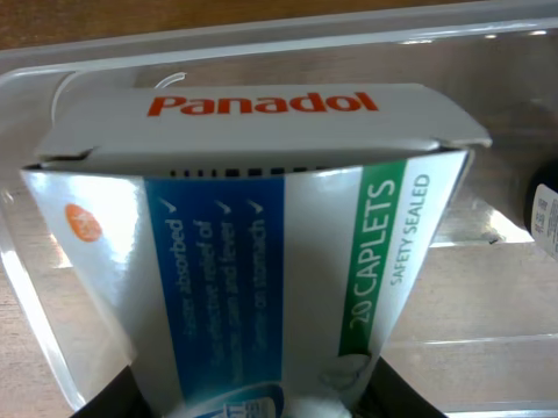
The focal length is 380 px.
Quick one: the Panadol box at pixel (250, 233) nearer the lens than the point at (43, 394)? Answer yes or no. Yes.
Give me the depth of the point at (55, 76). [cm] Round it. From where the picture was taken, the point at (55, 76) is about 18 cm away.
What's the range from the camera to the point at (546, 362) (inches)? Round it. Looking through the camera, the point at (546, 362) is about 11 in away.
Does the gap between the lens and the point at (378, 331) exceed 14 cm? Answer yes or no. No.
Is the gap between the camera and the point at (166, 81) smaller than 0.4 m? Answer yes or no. Yes.
